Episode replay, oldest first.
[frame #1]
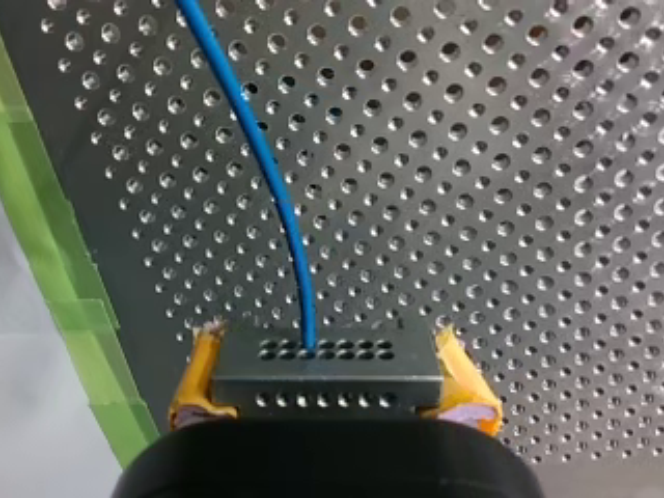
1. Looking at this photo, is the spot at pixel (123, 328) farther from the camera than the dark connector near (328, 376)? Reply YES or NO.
YES
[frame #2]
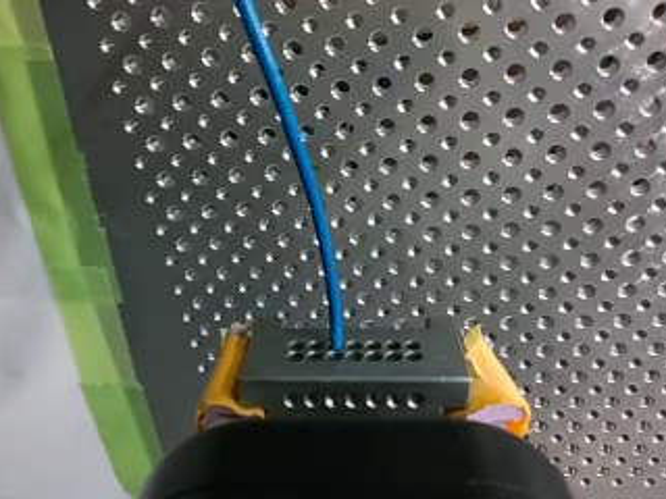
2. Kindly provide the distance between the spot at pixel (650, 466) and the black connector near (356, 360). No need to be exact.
roughly 14 inches
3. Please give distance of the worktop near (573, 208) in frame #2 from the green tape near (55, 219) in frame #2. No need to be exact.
roughly 11 inches
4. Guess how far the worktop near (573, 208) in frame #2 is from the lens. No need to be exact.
roughly 12 inches
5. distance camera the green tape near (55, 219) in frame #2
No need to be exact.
roughly 14 inches
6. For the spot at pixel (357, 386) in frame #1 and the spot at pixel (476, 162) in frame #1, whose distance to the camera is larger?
the spot at pixel (476, 162) in frame #1
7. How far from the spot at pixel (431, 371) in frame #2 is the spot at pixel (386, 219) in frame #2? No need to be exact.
roughly 9 inches
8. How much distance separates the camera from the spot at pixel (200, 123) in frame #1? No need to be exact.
roughly 13 inches
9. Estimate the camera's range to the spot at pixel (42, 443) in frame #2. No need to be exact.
roughly 18 inches
